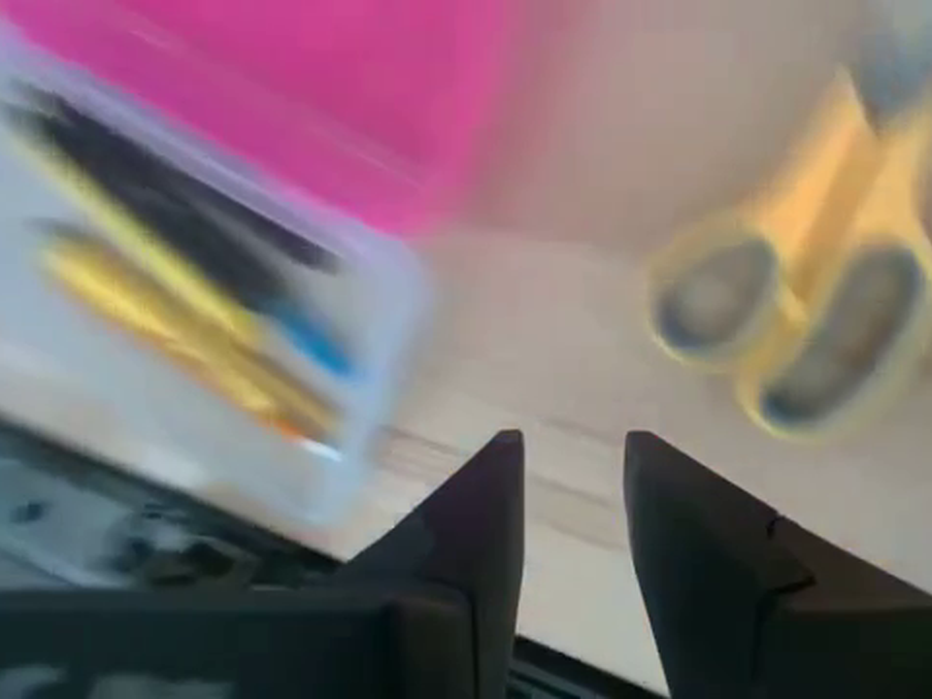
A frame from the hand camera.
**Question:** If this photo were rotated 90 degrees counterclockwise, would the scissors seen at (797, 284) be below or above the pink lid? Answer in JSON.
**Answer:** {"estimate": "above"}

**Question:** Would rotating the camera to the left push the scissors further from the centre of view? Answer in JSON.
**Answer:** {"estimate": "yes"}

**Question:** For 'the gripper does not have the pink lid on its ___ side' to be inaccurate in the camera view, which word goes in the blank, left or right? Answer in JSON.
**Answer:** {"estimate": "left"}

